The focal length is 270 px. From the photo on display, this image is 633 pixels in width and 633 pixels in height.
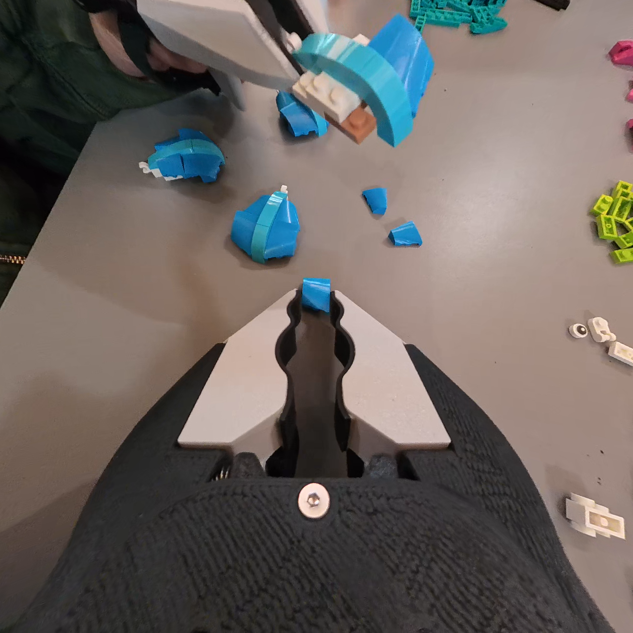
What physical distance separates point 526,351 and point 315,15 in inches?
7.08

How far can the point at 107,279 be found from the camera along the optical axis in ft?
0.53

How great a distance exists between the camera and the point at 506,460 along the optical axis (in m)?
0.06

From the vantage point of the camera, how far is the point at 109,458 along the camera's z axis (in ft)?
0.43

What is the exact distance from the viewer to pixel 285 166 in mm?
188

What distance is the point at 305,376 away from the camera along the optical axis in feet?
0.47

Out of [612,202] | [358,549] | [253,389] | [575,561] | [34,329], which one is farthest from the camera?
[612,202]

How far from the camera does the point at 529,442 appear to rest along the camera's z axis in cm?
13.5

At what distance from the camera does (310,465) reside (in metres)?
0.13

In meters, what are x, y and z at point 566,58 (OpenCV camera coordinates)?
(0.213, -0.220, 0.226)

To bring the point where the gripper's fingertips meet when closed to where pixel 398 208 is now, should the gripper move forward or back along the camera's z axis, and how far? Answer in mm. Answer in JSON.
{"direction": "forward", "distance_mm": 25}

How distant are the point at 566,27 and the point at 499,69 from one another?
0.09 m

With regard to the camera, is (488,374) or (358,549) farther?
(488,374)

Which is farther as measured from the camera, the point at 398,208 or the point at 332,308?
the point at 398,208

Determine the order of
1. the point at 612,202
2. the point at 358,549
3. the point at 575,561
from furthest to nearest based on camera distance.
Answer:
the point at 612,202 → the point at 575,561 → the point at 358,549

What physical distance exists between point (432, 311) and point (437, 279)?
2.2 cm

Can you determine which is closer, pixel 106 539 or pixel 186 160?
pixel 106 539

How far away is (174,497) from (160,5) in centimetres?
15.1

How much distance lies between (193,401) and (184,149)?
0.17 metres

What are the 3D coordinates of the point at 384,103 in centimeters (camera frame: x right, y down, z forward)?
(1.9, -6.1, 7.6)

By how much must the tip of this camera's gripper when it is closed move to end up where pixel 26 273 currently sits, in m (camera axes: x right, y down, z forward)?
(-0.174, -0.012, 0.007)

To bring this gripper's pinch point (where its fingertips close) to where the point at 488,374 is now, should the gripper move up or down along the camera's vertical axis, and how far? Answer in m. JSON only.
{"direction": "down", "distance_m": 0.045}

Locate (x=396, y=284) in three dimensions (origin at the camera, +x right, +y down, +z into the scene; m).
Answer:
(0.049, -0.019, 0.162)

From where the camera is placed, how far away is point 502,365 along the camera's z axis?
0.483 ft

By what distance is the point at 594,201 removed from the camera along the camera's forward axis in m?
0.18

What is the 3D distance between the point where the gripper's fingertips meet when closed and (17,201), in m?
0.23
